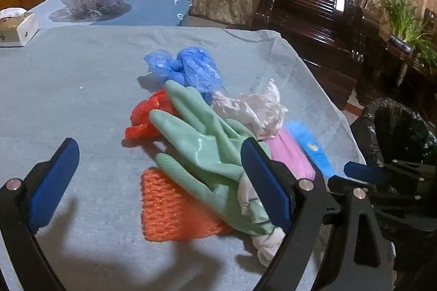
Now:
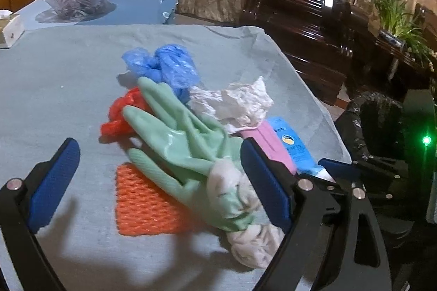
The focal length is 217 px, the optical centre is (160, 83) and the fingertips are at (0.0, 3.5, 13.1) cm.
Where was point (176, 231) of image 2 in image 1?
[203, 236]
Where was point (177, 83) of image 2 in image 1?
[202, 86]
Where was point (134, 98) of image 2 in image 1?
[159, 102]
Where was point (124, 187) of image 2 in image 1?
[150, 192]
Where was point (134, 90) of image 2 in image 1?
[159, 93]
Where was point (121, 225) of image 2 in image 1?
[148, 232]
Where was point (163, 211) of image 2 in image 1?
[191, 217]
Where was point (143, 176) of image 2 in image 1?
[171, 182]
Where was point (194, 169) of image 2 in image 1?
[224, 174]
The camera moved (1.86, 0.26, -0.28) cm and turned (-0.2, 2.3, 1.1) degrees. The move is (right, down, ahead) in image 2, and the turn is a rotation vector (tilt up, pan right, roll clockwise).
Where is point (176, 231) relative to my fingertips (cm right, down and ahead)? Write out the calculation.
Match in image 1: (203, 236)
Lens distortion: too large to triangulate
Depth by eye ≈ 14.8 cm
Right of the camera ≈ 1.3 cm
Down from the camera ≈ 12.2 cm
From the fingertips = (right, down, depth) − fingertips = (1.3, 12.2, 14.8) − (0.0, 3.5, 13.1) = (1.3, 8.7, 1.7) cm
If I closed now, would that point be between the fingertips? no
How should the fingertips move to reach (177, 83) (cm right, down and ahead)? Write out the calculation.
Match in image 1: (202, 86)
Lens distortion: small
With the camera's turn undone = (202, 86) rotated by (0.2, -2.3, -1.1) degrees = (193, 85)
Disparity in x = 193 − 177 = 16 px
Pixels from centre = 193 − 160 = 33 px
Depth = (focal length × move right − pixels from centre × move ahead) ÷ disparity = (217 × 1.86 − 33 × (-0.28)) ÷ 16 = (403.62 − (-9.24)) ÷ 16 = 412.86 ÷ 16 = 25.8 cm
Right of the camera = (x − centre x) × depth ÷ focal length = (177 − 160) × 25.8 ÷ 217 = 2.0 cm
Down from the camera = (y − centre y) × depth ÷ focal length = (83 − 83) × 25.8 ÷ 217 = 0.0 cm
From the fingertips = (right, down, depth) − fingertips = (2.0, 0.0, 25.8) − (0.0, 3.5, 13.1) = (2.0, -3.5, 12.7) cm
If I closed now, would that point be between the fingertips? no
